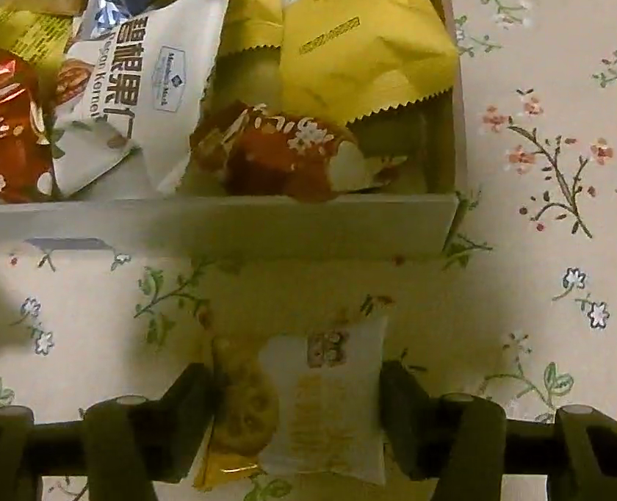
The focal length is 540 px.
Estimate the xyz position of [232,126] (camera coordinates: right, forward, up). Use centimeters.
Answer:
(-2.3, 16.2, 3.7)

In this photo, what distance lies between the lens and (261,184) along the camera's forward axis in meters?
0.15

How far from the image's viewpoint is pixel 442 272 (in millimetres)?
177

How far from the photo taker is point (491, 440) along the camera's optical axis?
8.0 cm

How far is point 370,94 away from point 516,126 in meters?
0.07

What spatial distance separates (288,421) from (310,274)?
63mm

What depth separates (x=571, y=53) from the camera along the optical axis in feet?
0.67

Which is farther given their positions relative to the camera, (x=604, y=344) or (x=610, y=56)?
(x=610, y=56)

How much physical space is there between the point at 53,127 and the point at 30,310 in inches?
2.87

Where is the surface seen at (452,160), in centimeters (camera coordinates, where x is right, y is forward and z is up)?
(3.8, 14.0, 2.4)

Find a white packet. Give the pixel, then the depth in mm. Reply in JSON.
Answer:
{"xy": [145, 82], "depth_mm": 152}

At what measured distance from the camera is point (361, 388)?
0.409 ft

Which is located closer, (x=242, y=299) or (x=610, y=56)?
(x=242, y=299)

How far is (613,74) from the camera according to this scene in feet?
0.65

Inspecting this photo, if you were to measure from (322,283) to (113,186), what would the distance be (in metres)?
0.09

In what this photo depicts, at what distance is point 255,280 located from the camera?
0.18 meters

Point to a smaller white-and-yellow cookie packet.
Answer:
[314, 405]

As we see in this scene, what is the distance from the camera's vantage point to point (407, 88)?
6.24 inches
